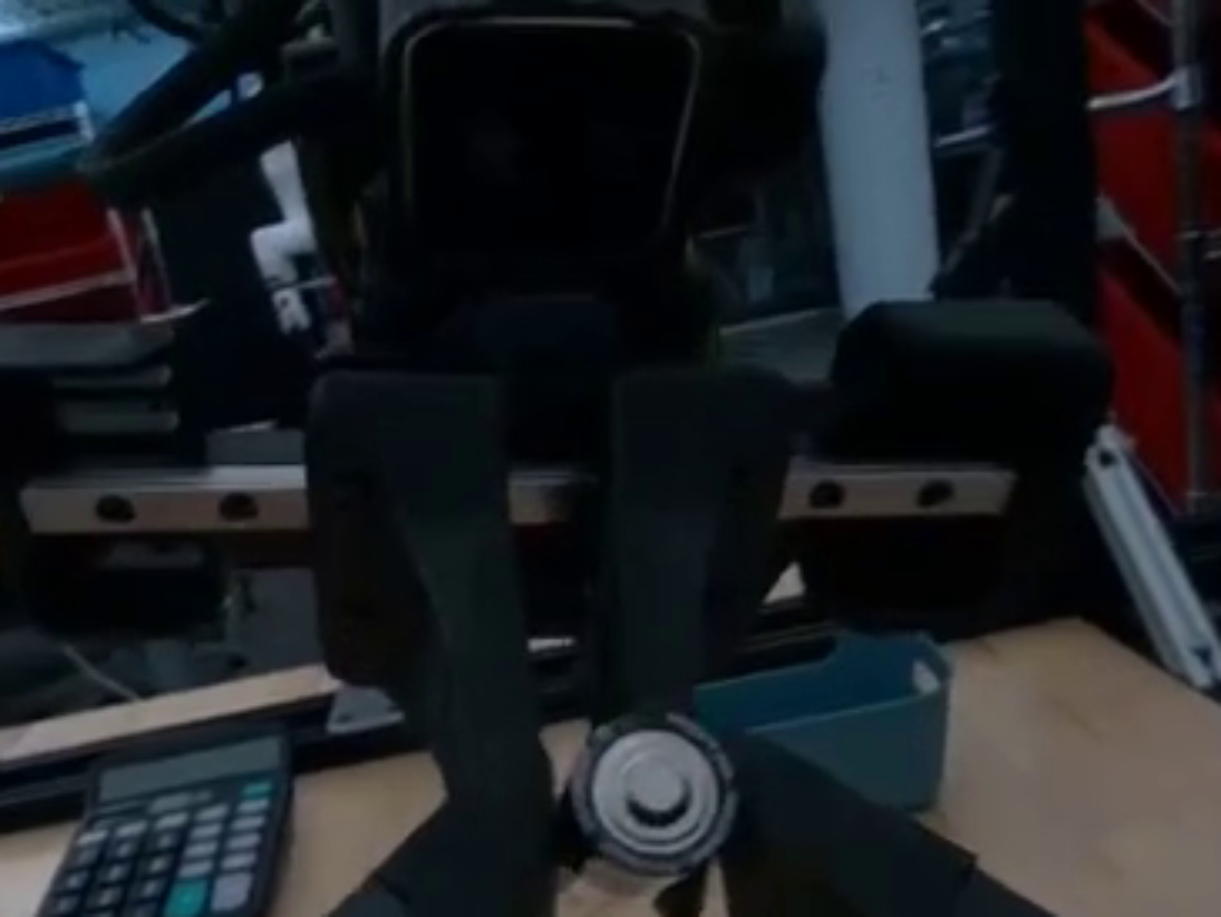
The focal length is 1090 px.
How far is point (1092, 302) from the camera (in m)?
0.57
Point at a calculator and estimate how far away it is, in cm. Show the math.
Location: (165, 875)
Opposite edges: (58, 869), (287, 836)
Size in pixels = sqrt((287 - 58)^2 + (869 - 836)^2) = 231 px
Real size: about 11.9 cm
Distance = focal length * real size / size in pixels = 1090 * 11.9 / 231 = 56.2 cm
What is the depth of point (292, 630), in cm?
320.5
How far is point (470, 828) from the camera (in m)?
0.08
